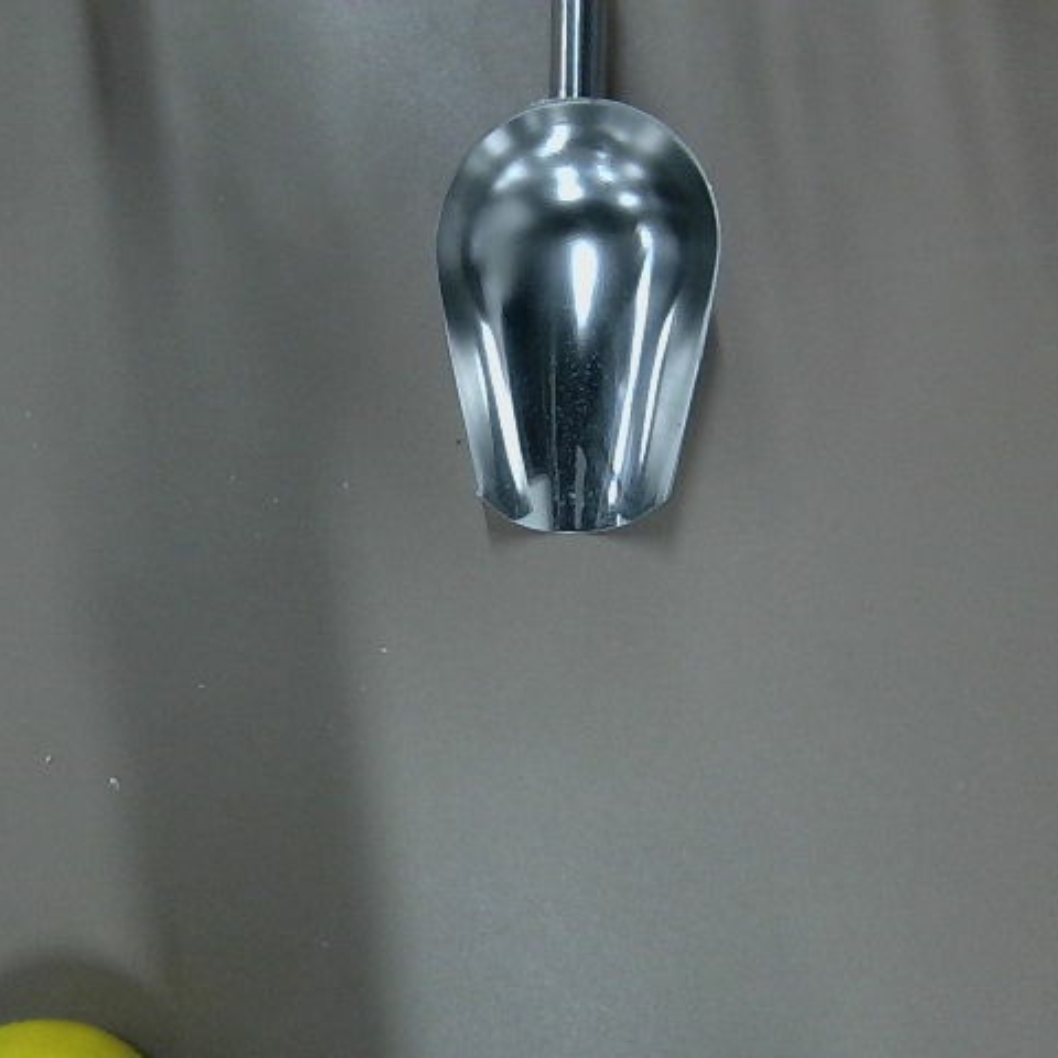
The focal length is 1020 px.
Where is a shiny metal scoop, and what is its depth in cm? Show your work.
Position in the image: (576, 232)
Opposite edges: (439, 265), (715, 265)
Size in pixels = 715 - 439 = 276 px
Physical size ~ 9.4 cm
Distance from the camera = focal length * physical size / size in pixels = 1020 * 9.4 / 276 = 34.7 cm
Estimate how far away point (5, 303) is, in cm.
39.2
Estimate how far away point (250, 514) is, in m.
0.387
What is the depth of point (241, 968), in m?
0.383
